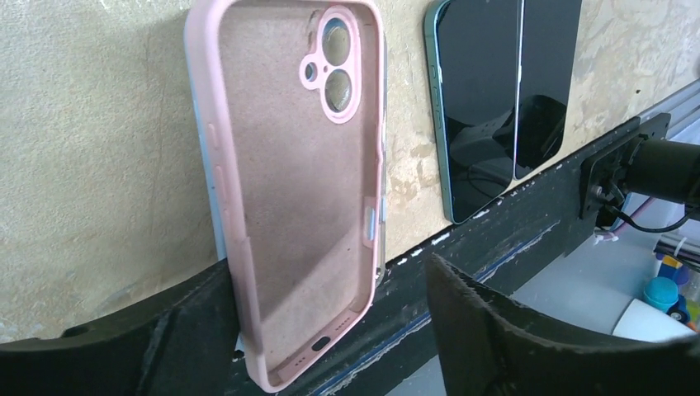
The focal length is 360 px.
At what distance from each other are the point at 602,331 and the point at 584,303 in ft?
0.575

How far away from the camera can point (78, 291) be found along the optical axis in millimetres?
134

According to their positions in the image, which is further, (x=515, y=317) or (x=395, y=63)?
(x=395, y=63)

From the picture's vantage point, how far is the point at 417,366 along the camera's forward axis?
0.284 m

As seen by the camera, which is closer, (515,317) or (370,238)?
(515,317)

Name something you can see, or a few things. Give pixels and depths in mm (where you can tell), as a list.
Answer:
- pink case (298,181): 136 mm
- light blue case (212,191)

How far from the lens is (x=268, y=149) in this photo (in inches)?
4.78

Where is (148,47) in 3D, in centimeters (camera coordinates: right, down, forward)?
(-7.2, -5.3, 12.2)

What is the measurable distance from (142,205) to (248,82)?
0.069m

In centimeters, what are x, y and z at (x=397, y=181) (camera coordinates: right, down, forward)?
(2.5, -1.2, 21.4)

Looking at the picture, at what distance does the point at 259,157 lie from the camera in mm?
119

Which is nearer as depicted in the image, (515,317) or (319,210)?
(515,317)

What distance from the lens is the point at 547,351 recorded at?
0.054 meters

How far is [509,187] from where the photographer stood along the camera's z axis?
0.953 ft

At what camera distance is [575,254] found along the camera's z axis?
415 mm

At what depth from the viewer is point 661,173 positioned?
14.53 inches

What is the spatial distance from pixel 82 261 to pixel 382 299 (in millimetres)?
168

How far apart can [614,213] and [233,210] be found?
45.5cm
